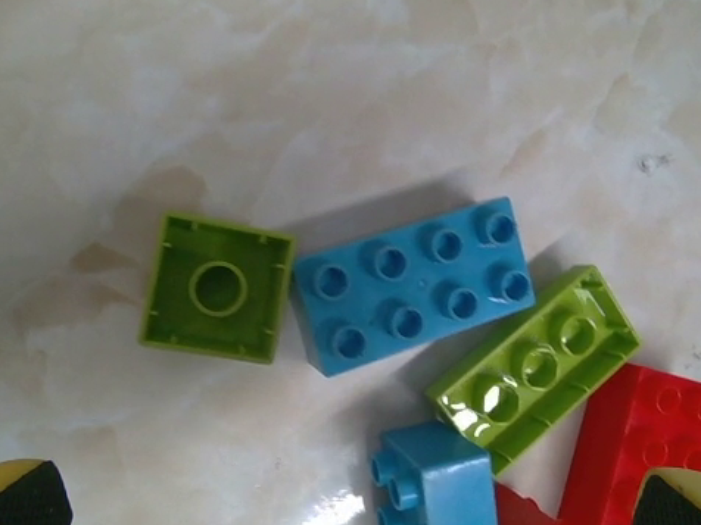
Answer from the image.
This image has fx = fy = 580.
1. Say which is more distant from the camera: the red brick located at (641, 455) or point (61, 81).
the red brick located at (641, 455)
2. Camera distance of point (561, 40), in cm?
19 centimeters
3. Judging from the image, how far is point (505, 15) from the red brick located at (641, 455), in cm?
14 centimeters
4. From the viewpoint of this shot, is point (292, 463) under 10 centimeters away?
no
